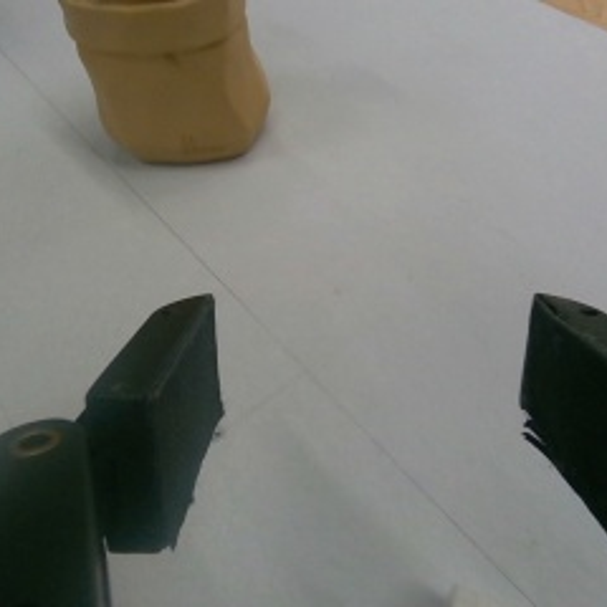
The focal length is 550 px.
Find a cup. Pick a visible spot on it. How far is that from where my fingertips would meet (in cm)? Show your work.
Where the fingertips would meet: pixel (366, 335), depth ≈ 11.2 cm
Cup: pixel (170, 77), depth ≈ 23.2 cm
Ahead = object depth - fingertip depth = 23.2 - 11.2 = 12.0 cm
Right of the fingertips ≈ -7.3 cm
Down from the fingertips ≈ -10.2 cm
Total distance = √(ahead² + right² + down²) = √(12.0² + (-7.3)² + (-10.2)²) = 17.4 cm
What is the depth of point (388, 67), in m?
0.322
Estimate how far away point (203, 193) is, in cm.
26.0
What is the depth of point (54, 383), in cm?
20.2
